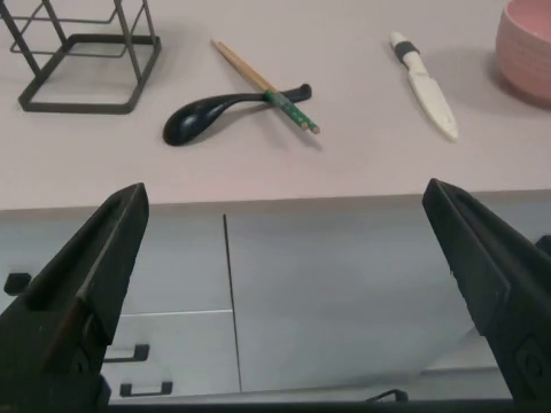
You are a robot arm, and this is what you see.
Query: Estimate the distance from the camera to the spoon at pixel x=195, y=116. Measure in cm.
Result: 31.7 cm.
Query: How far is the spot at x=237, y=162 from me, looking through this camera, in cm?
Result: 30.8 cm.
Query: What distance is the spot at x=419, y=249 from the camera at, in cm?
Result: 38.0 cm.
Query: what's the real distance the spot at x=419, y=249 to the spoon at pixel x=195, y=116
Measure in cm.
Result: 25.1 cm.
